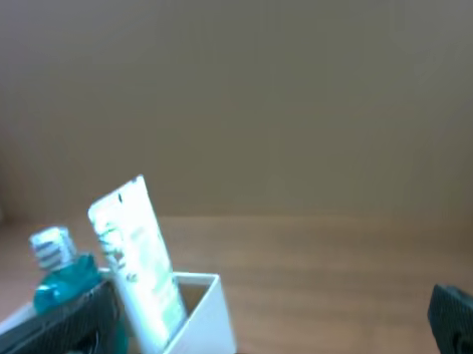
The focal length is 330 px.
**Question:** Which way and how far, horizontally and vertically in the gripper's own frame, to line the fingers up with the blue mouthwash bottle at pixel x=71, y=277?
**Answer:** Left 20 cm, down 14 cm.

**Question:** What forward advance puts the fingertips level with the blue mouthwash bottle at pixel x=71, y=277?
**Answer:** 17 cm.

